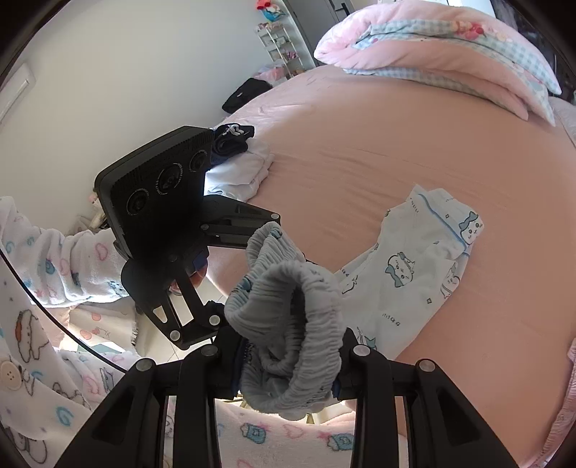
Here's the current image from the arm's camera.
### From this vantage point, how far off is the bed at (360, 144)?
41.0 cm.

### Seen from the camera, which is farther off, the spot at (414, 231) or the spot at (378, 91)?
The spot at (378, 91).

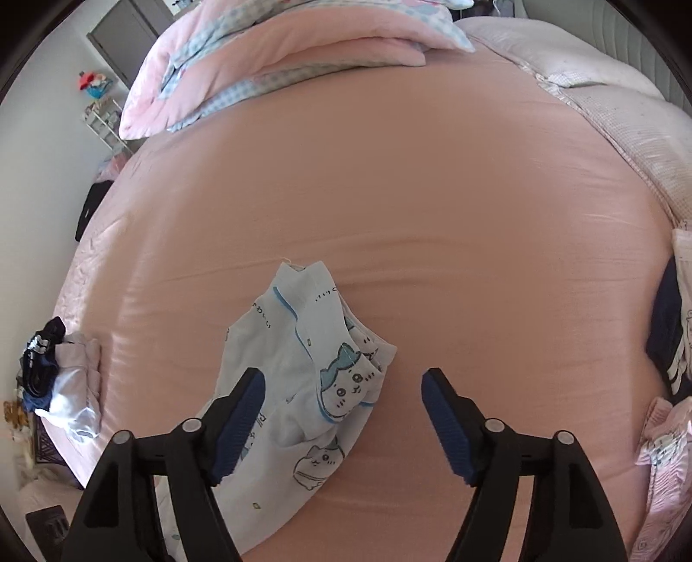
### From this vantage point, how far off is the pyjama trousers at (303, 368)?
16.4 cm.

### Seen from the camera, which is farther off, the pink bed at (433, 195) or the spot at (181, 116)?
The spot at (181, 116).

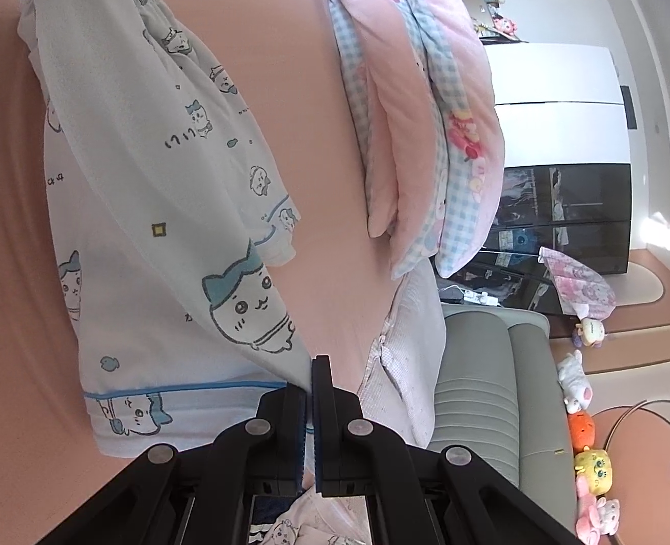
### From this vantage point, how far off is the pink bed at (325, 131)?
52.1 cm.

### Seen from the camera, which is farther off, the spot at (338, 310) or the spot at (330, 433)?
The spot at (338, 310).

